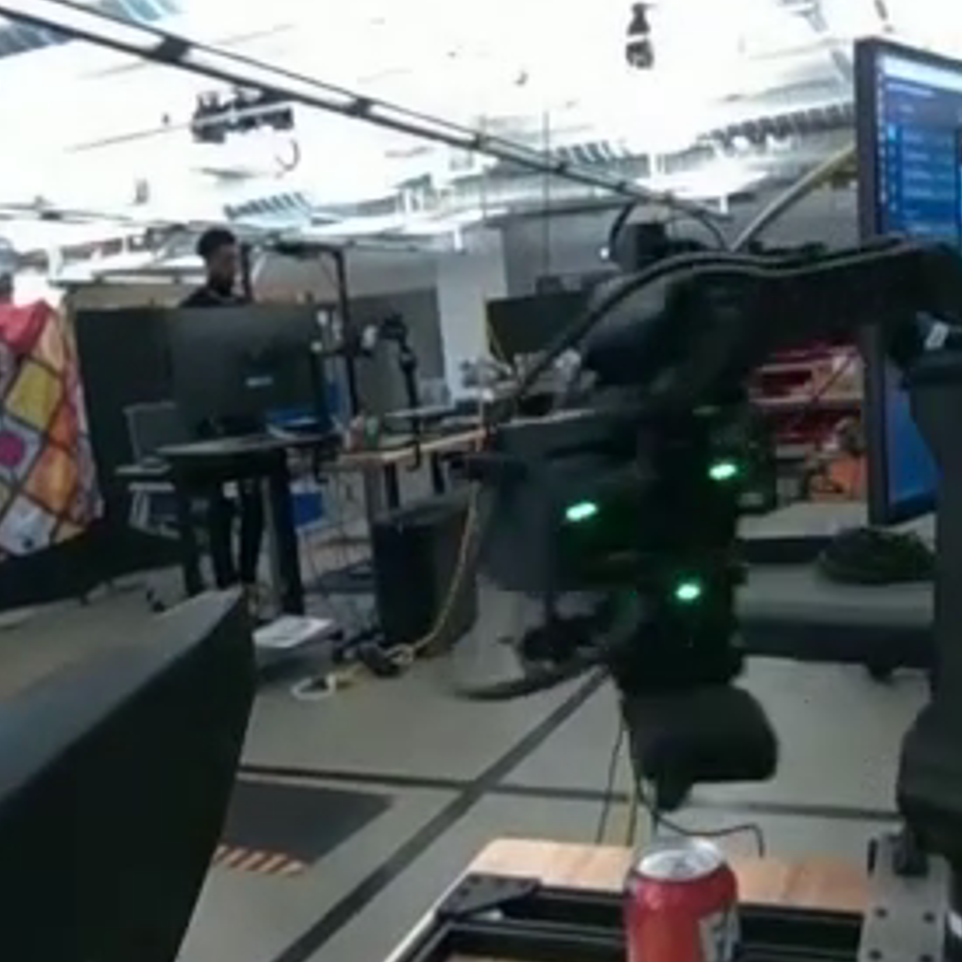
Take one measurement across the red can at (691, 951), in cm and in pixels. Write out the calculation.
Real size ~ 6.1 cm
Opposite edges: (627, 956), (736, 949)
Apparent size = sqrt((736 - 627)**2 + (956 - 949)**2) = 109 px
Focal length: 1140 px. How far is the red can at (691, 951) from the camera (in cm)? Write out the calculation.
Depth = focal length * real size / apparent size = 1140 * 6.1 / 109 = 63.8 cm
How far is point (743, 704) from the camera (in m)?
0.500
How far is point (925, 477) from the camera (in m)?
1.026
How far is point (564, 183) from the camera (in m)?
5.722
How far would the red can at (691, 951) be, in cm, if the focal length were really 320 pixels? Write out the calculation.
Depth = focal length * real size / apparent size = 320 * 6.1 / 109 = 17.9 cm
